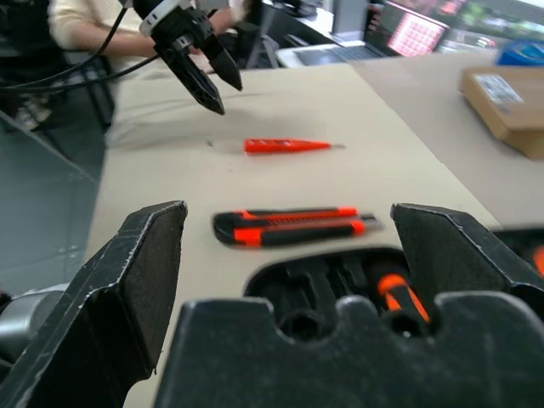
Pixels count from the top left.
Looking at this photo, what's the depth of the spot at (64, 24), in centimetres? 82.7
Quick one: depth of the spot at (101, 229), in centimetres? 32.0
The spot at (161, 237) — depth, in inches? 3.1
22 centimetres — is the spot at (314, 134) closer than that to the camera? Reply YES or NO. NO
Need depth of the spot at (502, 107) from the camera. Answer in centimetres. 37.9
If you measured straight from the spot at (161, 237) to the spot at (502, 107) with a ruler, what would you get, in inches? 17.1
